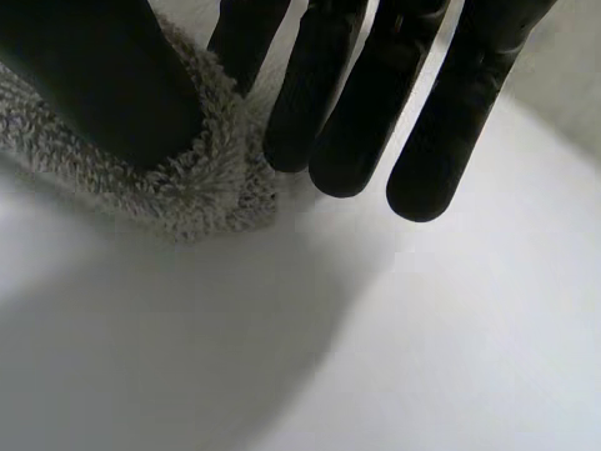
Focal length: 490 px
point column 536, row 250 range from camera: 16.3 in.
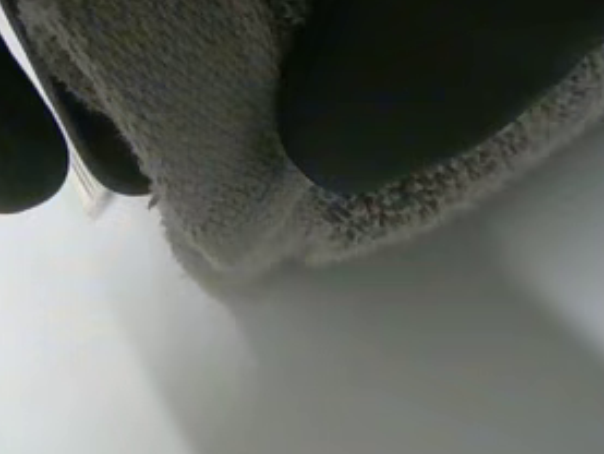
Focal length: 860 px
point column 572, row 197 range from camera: 8.6 in.
